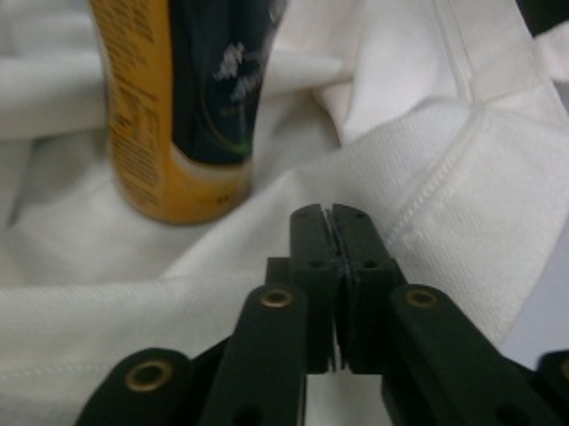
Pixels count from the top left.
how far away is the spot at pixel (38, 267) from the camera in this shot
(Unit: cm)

Its depth is about 14.0 centimetres.

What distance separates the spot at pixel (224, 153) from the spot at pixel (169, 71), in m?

They're about 0.041 metres apart.

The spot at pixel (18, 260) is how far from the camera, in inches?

Somewhere near 5.4 inches.

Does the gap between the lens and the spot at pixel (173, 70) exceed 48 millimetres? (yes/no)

Yes

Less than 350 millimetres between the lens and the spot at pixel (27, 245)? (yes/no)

Yes

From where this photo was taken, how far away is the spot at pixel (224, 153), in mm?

It's 138 millimetres away.

